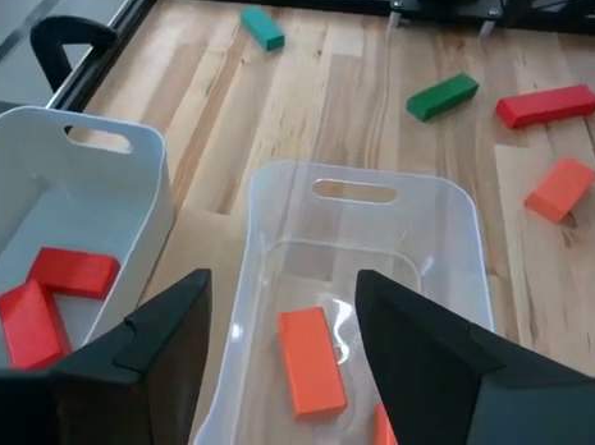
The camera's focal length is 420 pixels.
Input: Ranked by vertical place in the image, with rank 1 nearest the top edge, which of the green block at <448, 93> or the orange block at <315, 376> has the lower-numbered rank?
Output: the green block
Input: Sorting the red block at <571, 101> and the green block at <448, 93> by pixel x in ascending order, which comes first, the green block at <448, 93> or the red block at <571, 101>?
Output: the green block
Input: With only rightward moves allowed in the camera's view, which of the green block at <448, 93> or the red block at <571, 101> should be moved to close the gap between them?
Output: the green block
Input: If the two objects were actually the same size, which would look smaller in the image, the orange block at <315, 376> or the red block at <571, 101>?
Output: the red block
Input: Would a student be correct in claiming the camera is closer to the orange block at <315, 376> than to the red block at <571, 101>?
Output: yes
